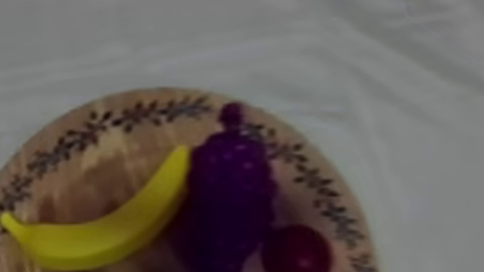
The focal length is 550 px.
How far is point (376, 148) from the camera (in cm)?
44.4
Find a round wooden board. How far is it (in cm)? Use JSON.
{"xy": [85, 162], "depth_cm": 39.2}
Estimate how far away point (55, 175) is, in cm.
38.4
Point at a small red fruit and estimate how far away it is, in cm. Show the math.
Pixel: (296, 251)
Edges: (262, 258), (331, 258)
Apparent size = 331 − 262 = 69 px
Actual size ≈ 4.9 cm
Distance = focal length × actual size / apparent size = 550 × 4.9 / 69 = 39.1 cm
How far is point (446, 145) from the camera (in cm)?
45.8
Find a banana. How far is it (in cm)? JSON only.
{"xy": [69, 247], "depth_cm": 34.7}
